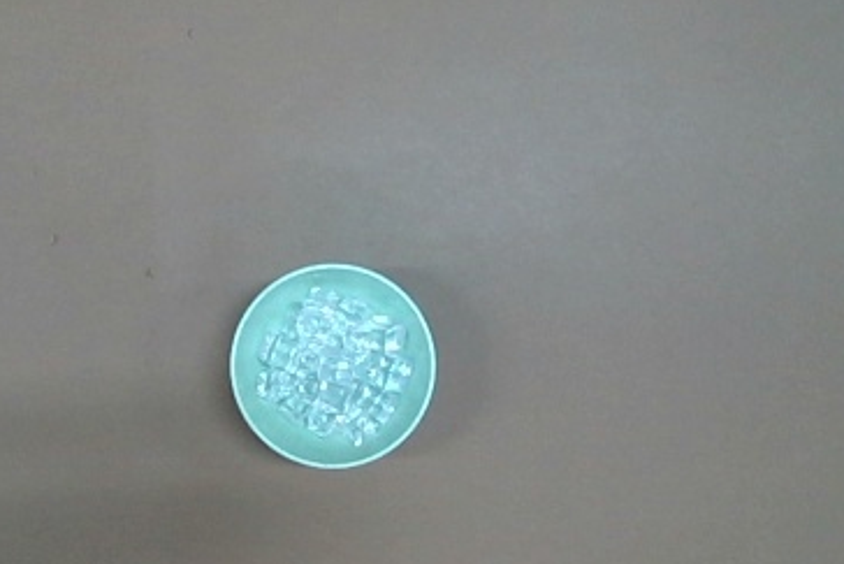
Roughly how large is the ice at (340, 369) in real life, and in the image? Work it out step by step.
Physical size ~ 10.0 cm
Edge pixels: (270, 333), (400, 399)
Size in pixels = sqrt((400 - 270)**2 + (399 - 333)**2) = 146 px
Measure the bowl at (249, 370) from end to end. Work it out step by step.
Physical size ~ 13.7 cm
Edge pixels: (230, 365), (437, 365)
Size in pixels = 437 - 230 = 207 px
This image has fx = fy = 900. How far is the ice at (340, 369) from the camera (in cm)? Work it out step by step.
Distance from the camera = focal length * physical size / size in pixels = 900 * 10.0 / 146 = 61.6 cm
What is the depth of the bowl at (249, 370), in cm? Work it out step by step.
Distance from the camera = focal length * physical size / size in pixels = 900 * 13.7 / 207 = 59.6 cm
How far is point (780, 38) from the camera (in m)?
0.631
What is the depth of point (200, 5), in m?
0.637
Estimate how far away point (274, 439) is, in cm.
60.2
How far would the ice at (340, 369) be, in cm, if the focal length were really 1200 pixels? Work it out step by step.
Distance from the camera = focal length * physical size / size in pixels = 1200 * 10.0 / 146 = 82.2 cm
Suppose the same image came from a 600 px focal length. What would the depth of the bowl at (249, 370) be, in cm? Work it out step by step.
Distance from the camera = focal length * physical size / size in pixels = 600 * 13.7 / 207 = 39.7 cm
